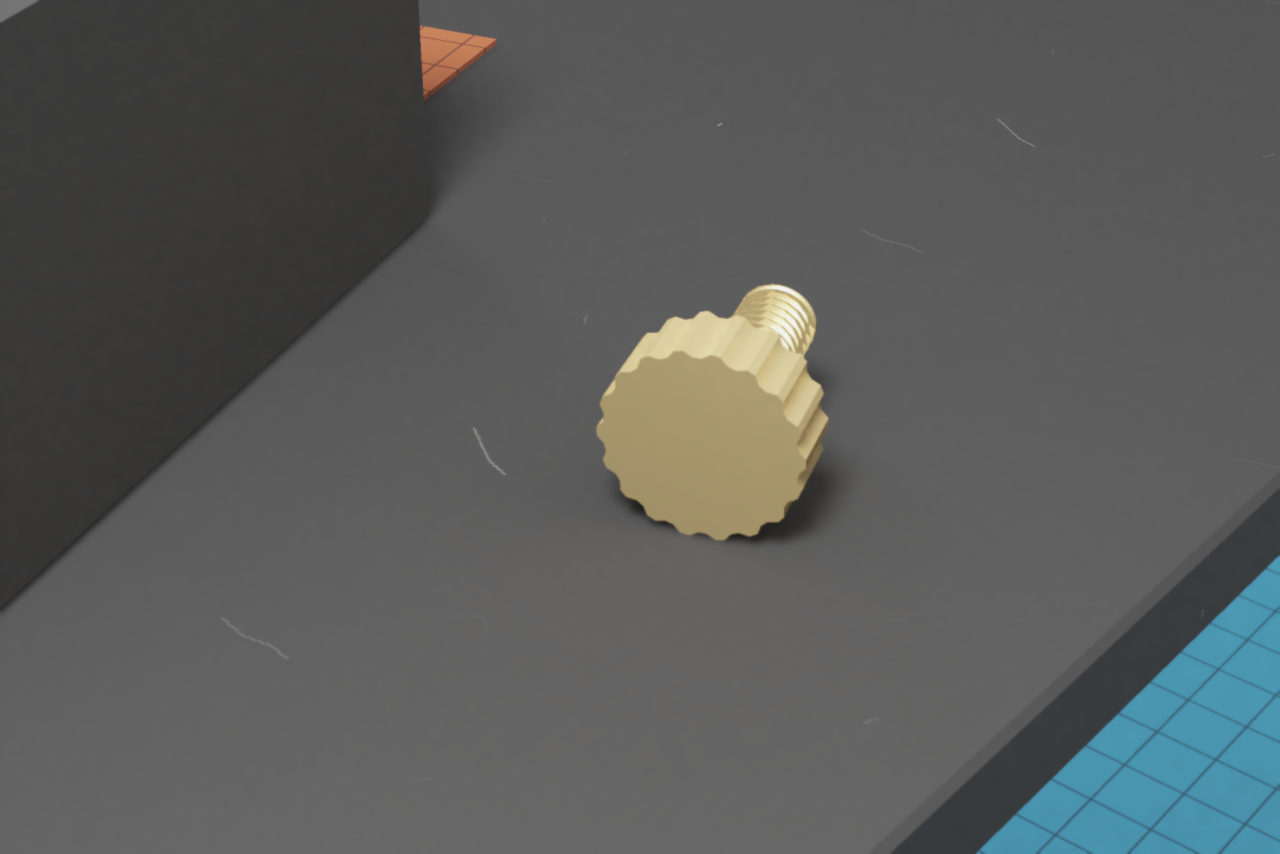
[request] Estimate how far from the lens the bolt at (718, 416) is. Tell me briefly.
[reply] Maybe 0.466 m.
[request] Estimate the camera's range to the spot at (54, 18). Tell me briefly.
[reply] 0.434 m, roughly.
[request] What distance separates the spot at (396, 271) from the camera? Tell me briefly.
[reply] It's roughly 0.589 m from the lens.
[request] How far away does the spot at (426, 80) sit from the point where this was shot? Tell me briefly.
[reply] Roughly 0.692 m.
